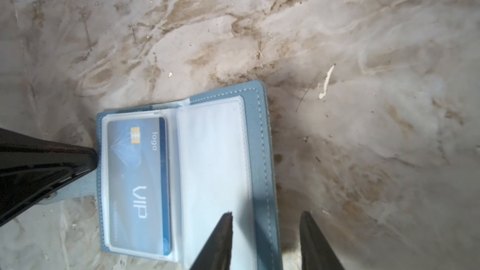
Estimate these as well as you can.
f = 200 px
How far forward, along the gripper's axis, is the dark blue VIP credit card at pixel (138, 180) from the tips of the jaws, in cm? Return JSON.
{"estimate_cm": 4.2}
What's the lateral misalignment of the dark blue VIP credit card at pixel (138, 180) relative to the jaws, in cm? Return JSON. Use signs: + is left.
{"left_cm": 8.8}
